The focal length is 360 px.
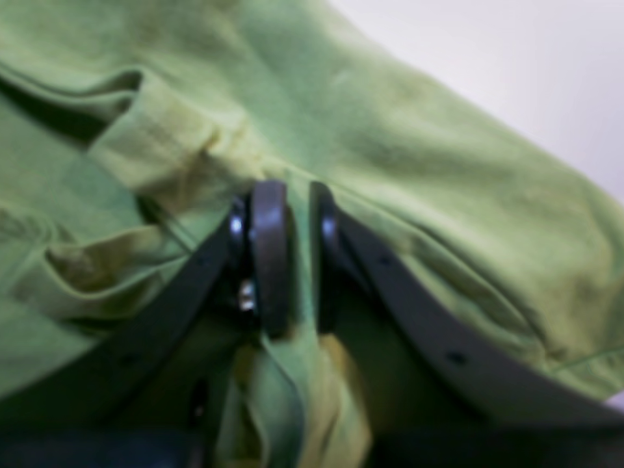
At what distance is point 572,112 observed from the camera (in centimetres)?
14.7

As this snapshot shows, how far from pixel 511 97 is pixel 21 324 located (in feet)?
0.609

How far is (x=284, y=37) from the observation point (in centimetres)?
10.7

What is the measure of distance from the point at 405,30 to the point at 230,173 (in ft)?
0.264

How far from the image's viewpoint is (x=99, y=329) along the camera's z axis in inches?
4.18

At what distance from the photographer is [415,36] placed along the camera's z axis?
128 mm

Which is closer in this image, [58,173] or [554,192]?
[58,173]

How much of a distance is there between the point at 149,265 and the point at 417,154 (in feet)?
0.302

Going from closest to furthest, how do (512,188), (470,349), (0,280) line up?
(470,349), (0,280), (512,188)

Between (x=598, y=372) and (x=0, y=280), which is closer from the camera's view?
(x=0, y=280)

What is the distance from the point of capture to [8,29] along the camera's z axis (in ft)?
0.303

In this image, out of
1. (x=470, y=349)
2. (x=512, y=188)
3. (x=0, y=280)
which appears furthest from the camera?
(x=512, y=188)

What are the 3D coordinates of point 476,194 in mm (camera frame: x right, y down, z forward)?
(56, -14, 123)

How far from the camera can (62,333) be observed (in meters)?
0.105

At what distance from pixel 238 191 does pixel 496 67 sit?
10.8 centimetres

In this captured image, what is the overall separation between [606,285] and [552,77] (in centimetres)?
8.2

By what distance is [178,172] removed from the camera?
0.336 feet

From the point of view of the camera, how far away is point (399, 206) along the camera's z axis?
4.70 inches

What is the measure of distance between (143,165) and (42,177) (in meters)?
0.032

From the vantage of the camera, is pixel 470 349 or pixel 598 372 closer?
pixel 470 349

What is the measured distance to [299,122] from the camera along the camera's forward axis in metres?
0.114

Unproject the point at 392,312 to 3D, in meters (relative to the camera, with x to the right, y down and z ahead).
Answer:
(0.015, 0.015, 0.068)

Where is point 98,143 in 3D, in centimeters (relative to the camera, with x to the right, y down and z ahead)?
(-6.0, -2.5, 9.7)
